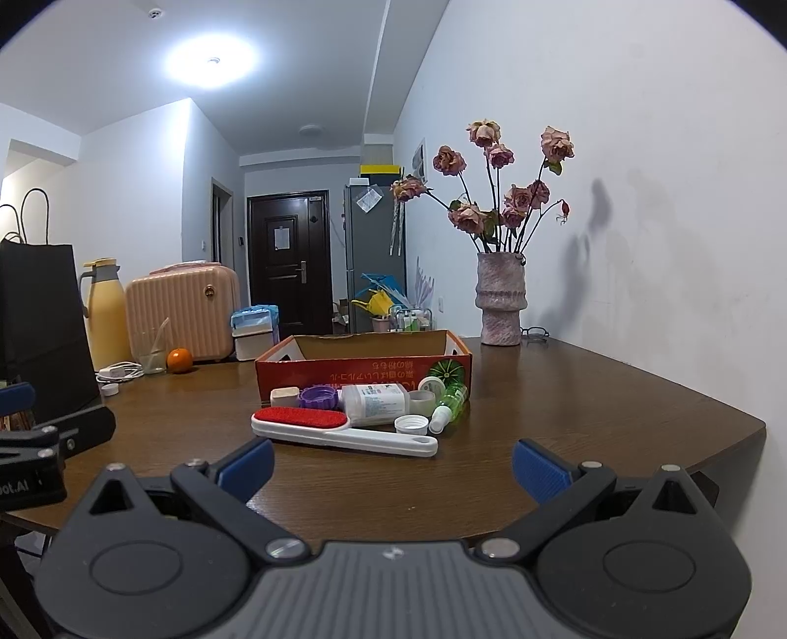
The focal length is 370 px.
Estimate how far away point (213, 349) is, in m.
0.822
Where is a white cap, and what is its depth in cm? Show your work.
Pixel: (411, 423)
Endpoints: (394, 423), (428, 426)
Span in the image = √((428 − 394)² + (426 − 423)²) = 34 px
True span ≈ 4.2 cm
Distance = focal length × true span / span in the image = 370 × 4.2 / 34 = 45.7 cm
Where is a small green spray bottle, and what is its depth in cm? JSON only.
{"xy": [450, 404], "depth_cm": 47.1}
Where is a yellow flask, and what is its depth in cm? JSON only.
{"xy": [106, 314], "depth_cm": 74.8}
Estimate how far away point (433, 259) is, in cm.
244.2
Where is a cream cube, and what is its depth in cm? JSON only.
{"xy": [285, 395], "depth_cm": 49.5}
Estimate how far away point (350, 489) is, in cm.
32.6
